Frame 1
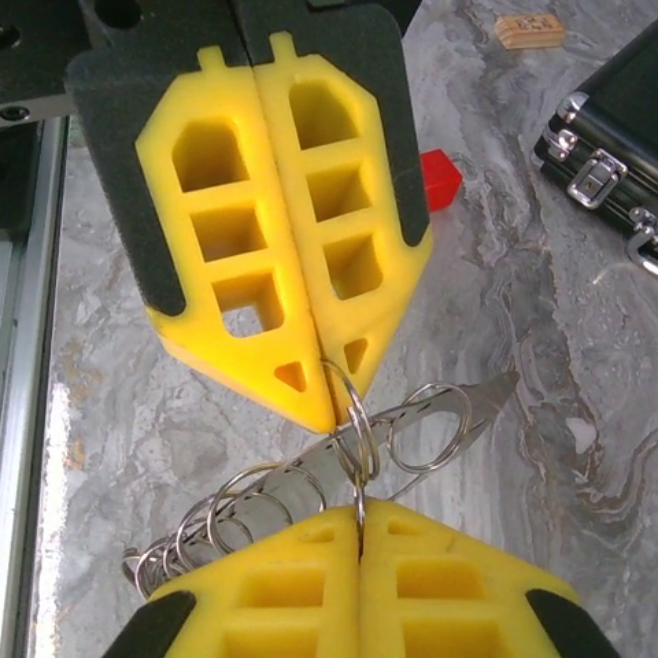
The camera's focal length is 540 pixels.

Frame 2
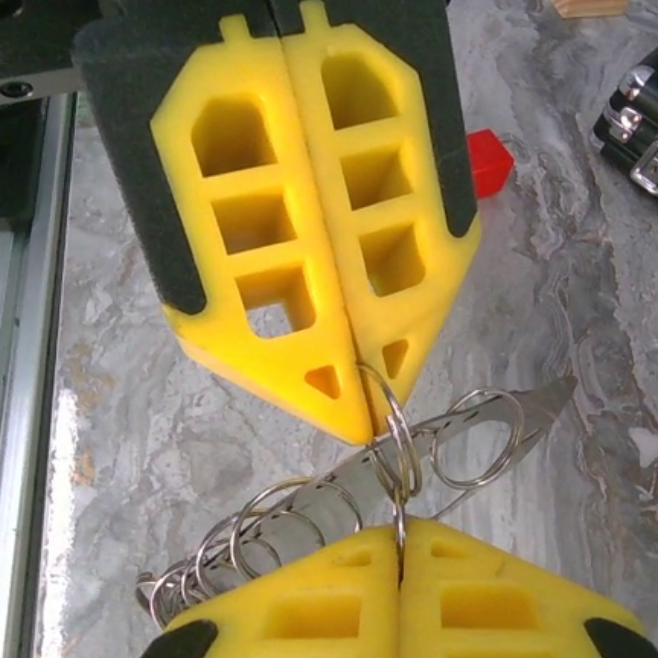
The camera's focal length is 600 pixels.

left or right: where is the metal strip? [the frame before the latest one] Right
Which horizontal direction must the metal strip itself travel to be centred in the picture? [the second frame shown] Left
